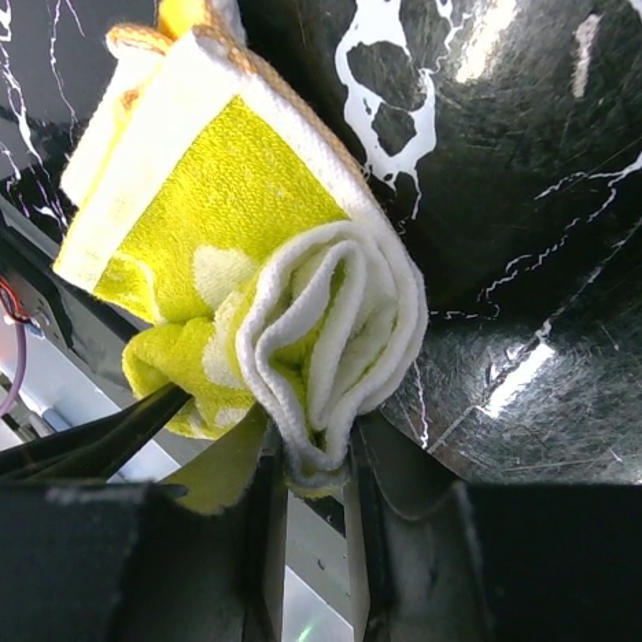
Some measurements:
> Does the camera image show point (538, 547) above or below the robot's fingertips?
below
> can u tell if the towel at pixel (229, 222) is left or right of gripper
left
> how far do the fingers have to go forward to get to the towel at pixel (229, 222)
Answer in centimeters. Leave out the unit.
2.6
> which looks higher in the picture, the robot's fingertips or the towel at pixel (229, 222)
the towel at pixel (229, 222)
